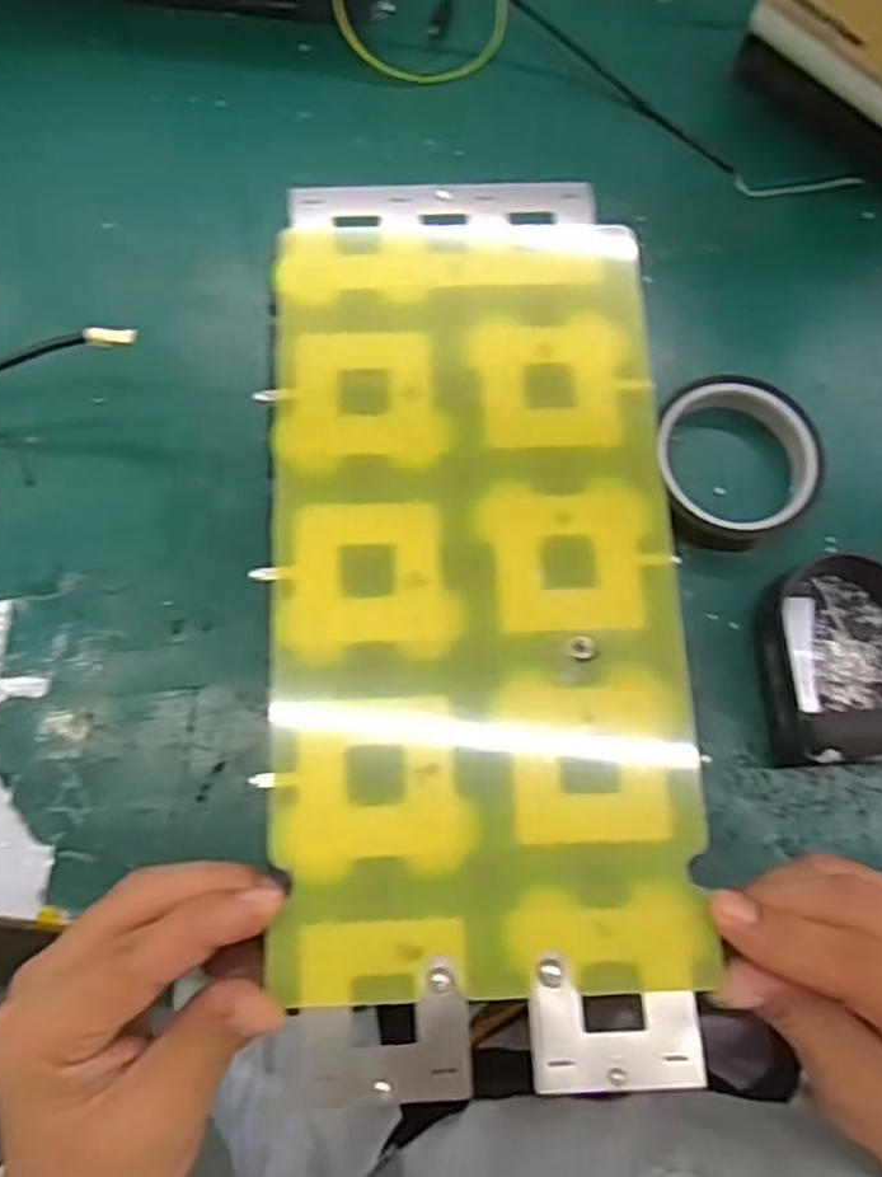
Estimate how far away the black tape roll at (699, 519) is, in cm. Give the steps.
Edges: (735, 375), (735, 550)
Physical span ~ 9.3 cm
Apparent span = 550 - 375 = 175 px
Focal length ~ 870 px
Distance from the camera = focal length * physical span / apparent span = 870 * 9.3 / 175 = 46.2 cm
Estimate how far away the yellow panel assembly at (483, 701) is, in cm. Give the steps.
Edges: (425, 185), (466, 1102)
Physical span ~ 31.7 cm
Apparent span = sqrt((466 - 425)**2 + (1102 - 185)**2) = 918 px
Distance from the camera = focal length * physical span / apparent span = 870 * 31.7 / 918 = 30.0 cm
